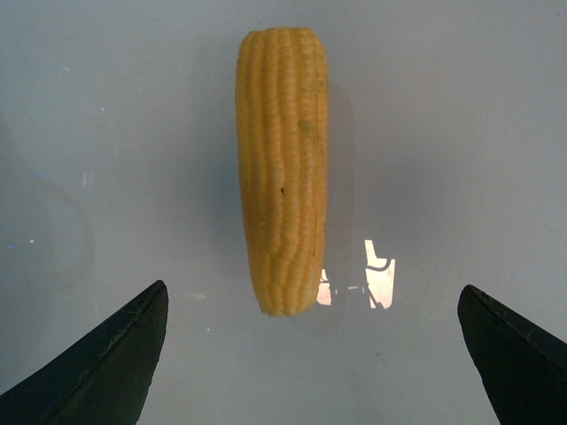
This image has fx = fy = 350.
Give a pixel on the corn, and its distance along the optical axis in meters. [281, 167], 0.173 m
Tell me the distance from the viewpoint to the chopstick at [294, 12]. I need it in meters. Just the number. Chopstick not visible
What is the distance between the camera and the surface at [132, 388]? I need it in meters. Just the number. 0.081
